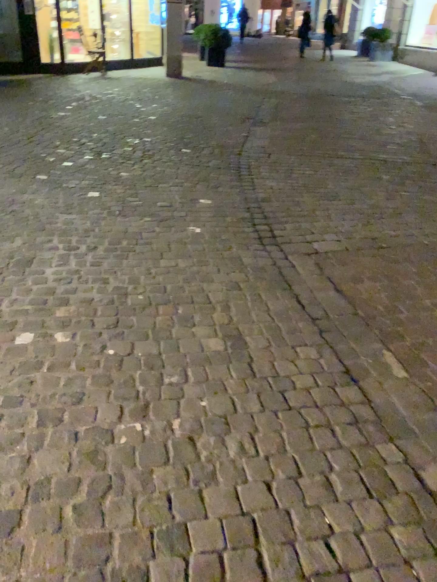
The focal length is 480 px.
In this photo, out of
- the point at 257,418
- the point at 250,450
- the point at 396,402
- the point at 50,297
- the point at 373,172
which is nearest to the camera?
the point at 250,450

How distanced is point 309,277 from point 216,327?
0.77 metres

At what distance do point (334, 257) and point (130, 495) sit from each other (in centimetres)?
203

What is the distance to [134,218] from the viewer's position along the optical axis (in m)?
3.33

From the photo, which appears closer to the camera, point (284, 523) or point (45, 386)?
point (284, 523)

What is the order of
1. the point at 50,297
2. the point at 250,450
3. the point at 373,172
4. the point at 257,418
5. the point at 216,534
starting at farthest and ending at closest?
1. the point at 373,172
2. the point at 50,297
3. the point at 257,418
4. the point at 250,450
5. the point at 216,534

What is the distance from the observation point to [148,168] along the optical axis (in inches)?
172

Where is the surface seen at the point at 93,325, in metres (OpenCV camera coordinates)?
(-0.56, 0.18, 2.18)

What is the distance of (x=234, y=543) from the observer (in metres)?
1.34

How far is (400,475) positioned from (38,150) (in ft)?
14.1

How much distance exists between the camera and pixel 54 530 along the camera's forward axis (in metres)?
1.33

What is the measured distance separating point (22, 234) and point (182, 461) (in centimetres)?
195

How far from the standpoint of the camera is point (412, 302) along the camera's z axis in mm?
2559

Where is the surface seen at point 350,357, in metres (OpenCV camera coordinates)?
(0.59, 0.32, 2.15)

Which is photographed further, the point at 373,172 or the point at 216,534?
the point at 373,172

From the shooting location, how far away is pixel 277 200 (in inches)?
154

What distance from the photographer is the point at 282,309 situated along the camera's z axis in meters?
2.46

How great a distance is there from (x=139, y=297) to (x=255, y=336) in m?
0.62

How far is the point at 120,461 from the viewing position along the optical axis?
1.54 meters

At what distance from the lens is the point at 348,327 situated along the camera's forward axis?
2.35m

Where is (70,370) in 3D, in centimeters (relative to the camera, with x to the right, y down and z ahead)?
(-58, 34, 189)

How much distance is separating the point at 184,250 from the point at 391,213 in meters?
1.76

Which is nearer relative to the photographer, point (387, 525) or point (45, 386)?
point (387, 525)
